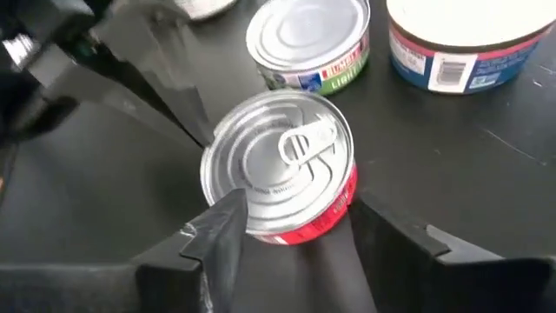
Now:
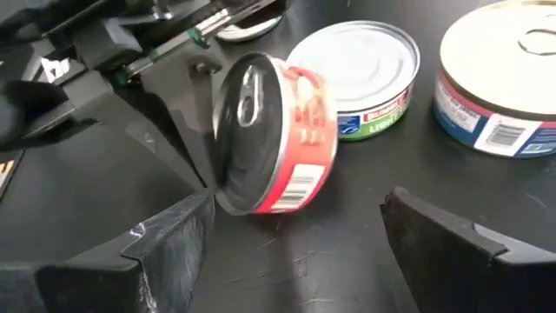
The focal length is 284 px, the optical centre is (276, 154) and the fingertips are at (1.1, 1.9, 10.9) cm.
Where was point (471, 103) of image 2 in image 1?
[416, 45]
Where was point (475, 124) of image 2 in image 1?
[424, 66]
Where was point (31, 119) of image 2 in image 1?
[13, 111]
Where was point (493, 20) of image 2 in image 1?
out of view
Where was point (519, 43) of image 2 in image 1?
out of view
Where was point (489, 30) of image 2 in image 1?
out of view
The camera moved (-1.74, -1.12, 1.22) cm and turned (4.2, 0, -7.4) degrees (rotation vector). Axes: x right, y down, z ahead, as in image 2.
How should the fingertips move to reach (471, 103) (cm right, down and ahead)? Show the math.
Match in image 1: (416, 45)
Lens distortion: small
Corrected for the turn = (416, 45) rotated by (-4.2, 0, 7.4) degrees = (424, 87)
Disparity in x = 424 − 471 = -47 px
Pixels from centre = 424 − 276 = 148 px
Depth = (focal length × move right − pixels from centre × move ahead) / disparity = (284 × (-1.74) − 148 × 1.22) / (-47) = (-494.16 − 180.56) / (-47) = -674.72 / (-47) = 14.4 cm
Right of the camera = (x − centre x) × depth / focal length = (471 − 276) × 14.4 / 284 = 9.9 cm
Down from the camera = (y − centre y) × depth / focal length = (103 − 154) × 14.4 / 284 = -2.6 cm
Offset = (right, down, depth) − fingertips = (9.9, -2.6, 14.4) − (1.1, 1.9, 10.9) = (8.8, -4.5, 3.5) cm
If I closed now, would that point be between the fingertips? no
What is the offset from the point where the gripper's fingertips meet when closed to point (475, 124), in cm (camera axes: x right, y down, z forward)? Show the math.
Match in image 1: (424, 66)
Lens distortion: small
Corrected for the turn = (424, 66) rotated by (-4.2, 0, 7.4) degrees = (430, 108)
Disparity in x = 430 − 475 = -45 px
Pixels from centre = 430 − 276 = 154 px
Depth = (focal length × move right − pixels from centre × move ahead) / disparity = (284 × (-1.74) − 154 × 1.22) / (-45) = (-494.16 − 187.88) / (-45) = -682.04 / (-45) = 15.2 cm
Right of the camera = (x − centre x) × depth / focal length = (475 − 276) × 15.2 / 284 = 10.7 cm
Down from the camera = (y − centre y) × depth / focal length = (124 − 154) × 15.2 / 284 = -1.6 cm
Offset = (right, down, depth) − fingertips = (10.7, -1.6, 15.2) − (1.1, 1.9, 10.9) = (9.6, -3.5, 4.3) cm
If I closed now, would that point be between the fingertips? no
